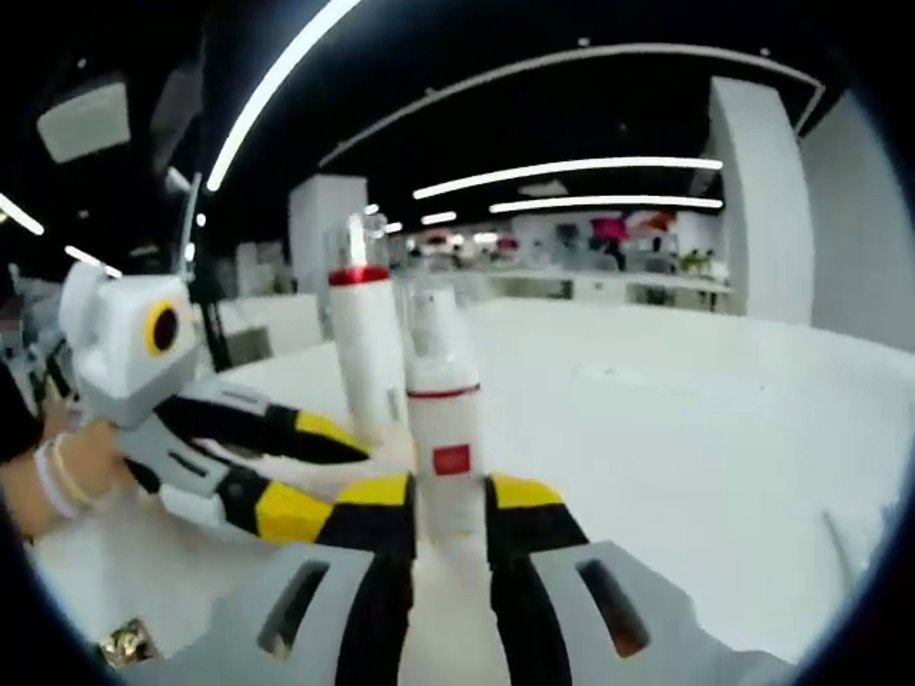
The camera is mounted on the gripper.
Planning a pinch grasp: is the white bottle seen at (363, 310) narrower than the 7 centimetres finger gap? Yes
